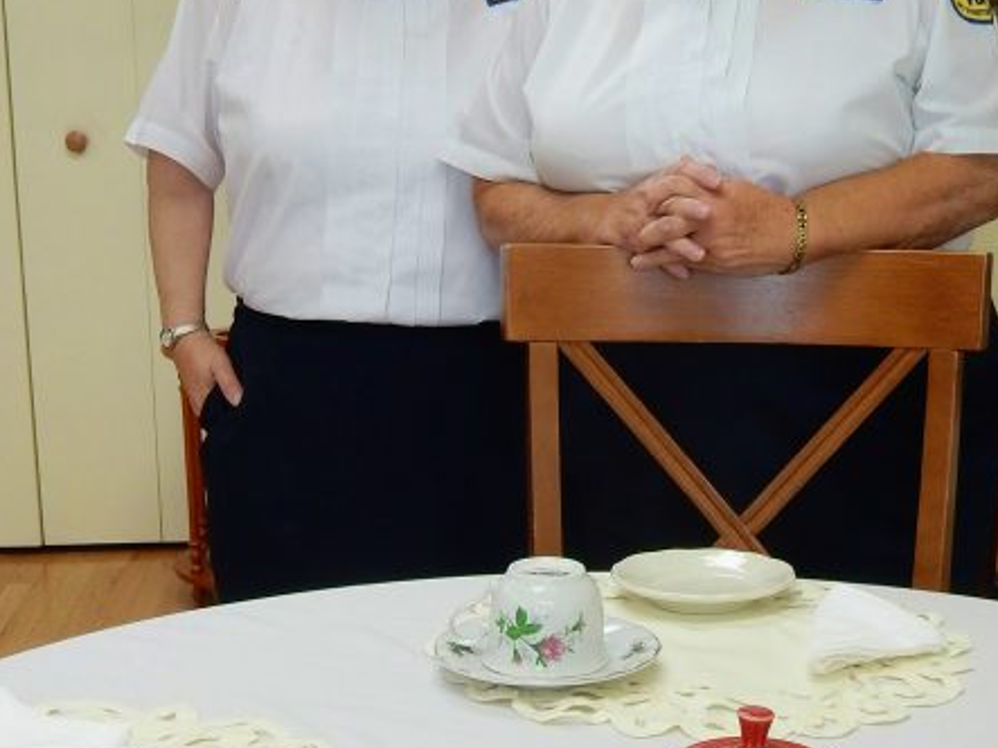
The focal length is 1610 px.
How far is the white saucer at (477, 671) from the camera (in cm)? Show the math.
Opposite edges: (434, 647), (657, 658)
Physical span ≈ 15.2 cm
Apparent span = √((657 - 434)² + (658 - 647)²) = 223 px
Distance from the camera = focal length · physical span / apparent span = 1610 · 15.2 / 223 = 109.7 cm
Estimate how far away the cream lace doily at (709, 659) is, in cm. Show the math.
Opposite edges: (445, 672), (963, 686)
Physical span ≈ 34.6 cm
Apparent span = √((963 - 445)² + (686 - 672)²) = 518 px
Distance from the camera = focal length · physical span / apparent span = 1610 · 34.6 / 518 = 107.5 cm
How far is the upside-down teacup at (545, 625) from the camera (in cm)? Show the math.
Opposite edges: (487, 617), (604, 617)
Physical span ≈ 7.7 cm
Apparent span = 604 - 487 = 117 px
Distance from the camera = focal length · physical span / apparent span = 1610 · 7.7 / 117 = 106.0 cm
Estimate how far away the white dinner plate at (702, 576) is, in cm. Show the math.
Opposite edges: (609, 580), (796, 580)
Physical span ≈ 14.5 cm
Apparent span = 796 - 609 = 187 px
Distance from the camera = focal length · physical span / apparent span = 1610 · 14.5 / 187 = 124.8 cm
